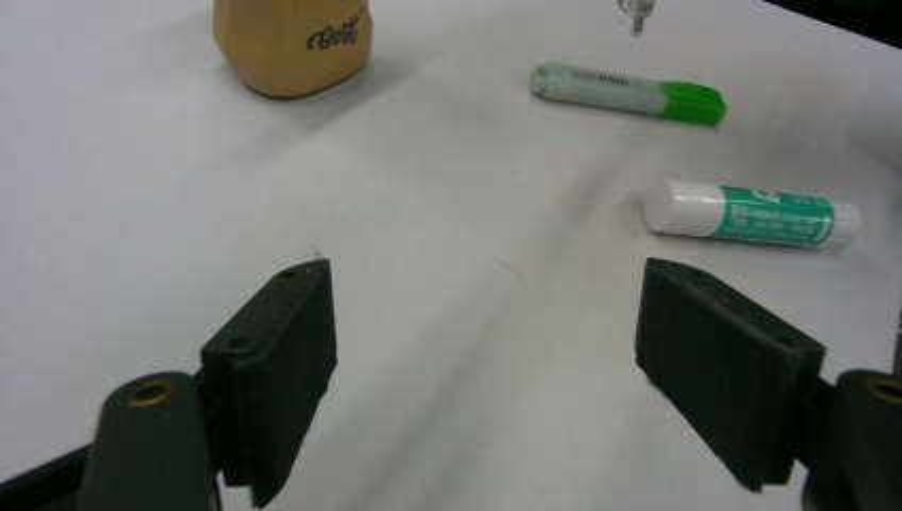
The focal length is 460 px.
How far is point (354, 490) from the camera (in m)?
0.141
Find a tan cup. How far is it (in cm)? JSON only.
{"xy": [296, 43], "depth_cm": 22.4}
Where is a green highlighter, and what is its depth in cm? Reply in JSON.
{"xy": [683, 101], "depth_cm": 27.8}
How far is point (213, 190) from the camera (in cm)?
20.5
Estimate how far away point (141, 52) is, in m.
0.259
